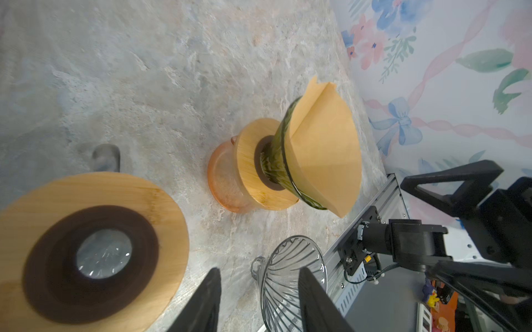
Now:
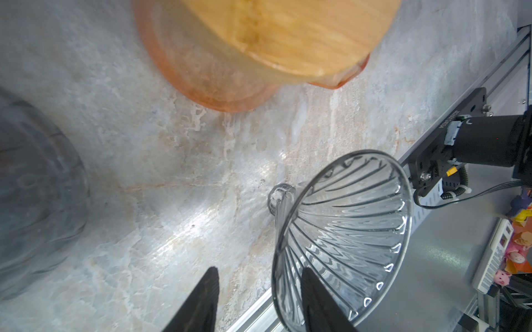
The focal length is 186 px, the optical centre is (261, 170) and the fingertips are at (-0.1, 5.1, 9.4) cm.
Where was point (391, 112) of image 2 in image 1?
[322, 217]
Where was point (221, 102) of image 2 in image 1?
[232, 206]
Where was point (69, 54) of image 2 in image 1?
[174, 183]
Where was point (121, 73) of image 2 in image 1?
[192, 191]
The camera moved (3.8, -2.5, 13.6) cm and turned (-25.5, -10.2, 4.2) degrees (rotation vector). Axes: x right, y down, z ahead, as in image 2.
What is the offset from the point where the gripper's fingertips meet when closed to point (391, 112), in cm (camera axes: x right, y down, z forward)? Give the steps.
In image 1: (322, 217)
Lens distortion: small
With the camera's turn undone = (322, 217) rotated by (25.5, 10.2, -4.2) degrees = (362, 127)
Disparity in x = 362 - 391 = -29 px
Pixels from centre = 362 - 261 = 101 px
Depth = (focal length * move right - pixels from centre * move ahead) / disparity = (186 * 3.8 - 101 * 13.6) / (-29) = (706.8 - 1373.6) / (-29) = -666.8 / (-29) = 23.0 cm
Right of the camera ~ 16.2 cm
Down from the camera ~ -6.7 cm
Offset = (right, down, depth) - fingertips = (16.2, -6.7, 23.0) - (-0.1, 5.1, 9.4) = (16.3, -11.8, 13.6) cm
Between the fingers? no
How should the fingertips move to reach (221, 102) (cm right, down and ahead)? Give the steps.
In image 1: (232, 206)
Lens distortion: small
With the camera's turn undone = (232, 206) rotated by (25.5, 10.2, -4.2) degrees = (265, 122)
Disparity in x = 265 - 221 = 44 px
Pixels from centre = 265 - 261 = 4 px
Depth = (focal length * move right - pixels from centre * move ahead) / disparity = (186 * 3.8 - 4 * 13.6) / 44 = (706.8 - 54.4) / 44 = 652.4 / 44 = 14.8 cm
Right of the camera ~ -3.2 cm
Down from the camera ~ -5.0 cm
Offset = (right, down, depth) - fingertips = (-3.2, -5.0, 14.8) - (-0.1, 5.1, 9.4) = (-3.1, -10.1, 5.4) cm
Between the fingers? no
